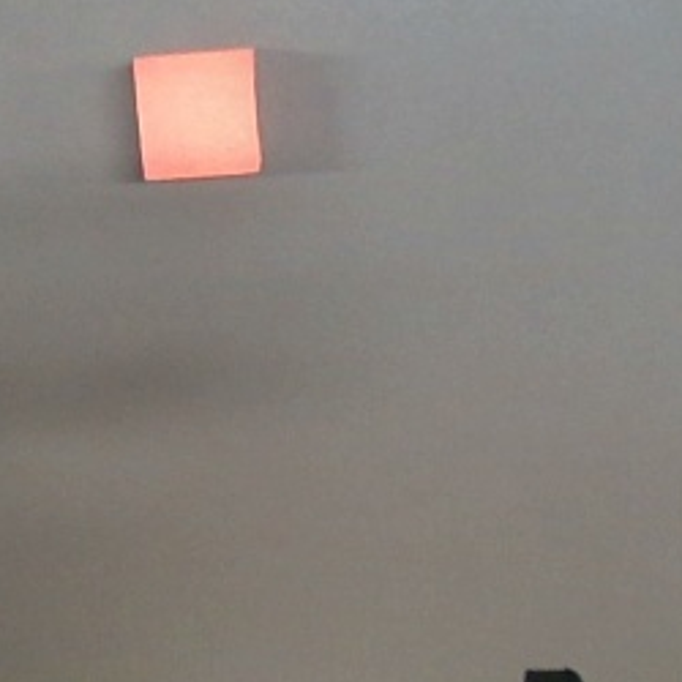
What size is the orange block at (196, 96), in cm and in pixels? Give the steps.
True size: about 6.2 cm
Opposite edges: (193, 52), (203, 174)
Apparent size = sqrt((203 - 193)^2 + (174 - 52)^2) = 122 px
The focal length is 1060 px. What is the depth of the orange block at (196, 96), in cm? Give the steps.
Depth = focal length * true size / apparent size = 1060 * 6.2 / 122 = 53.9 cm
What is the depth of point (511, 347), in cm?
62.7
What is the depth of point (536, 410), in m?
0.637
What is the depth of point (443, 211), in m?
0.607
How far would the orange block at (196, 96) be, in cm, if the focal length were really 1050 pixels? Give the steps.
Depth = focal length * true size / apparent size = 1050 * 6.2 / 122 = 53.4 cm
